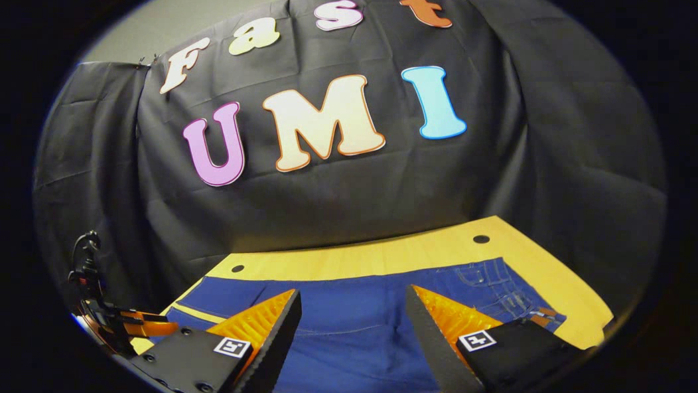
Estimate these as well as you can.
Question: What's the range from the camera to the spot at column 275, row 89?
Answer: It's 63.9 centimetres away.

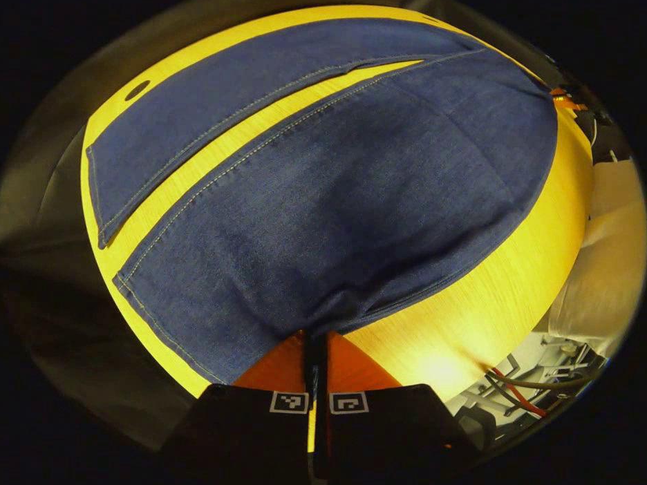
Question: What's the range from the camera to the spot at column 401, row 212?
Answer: It's 13.1 centimetres away.

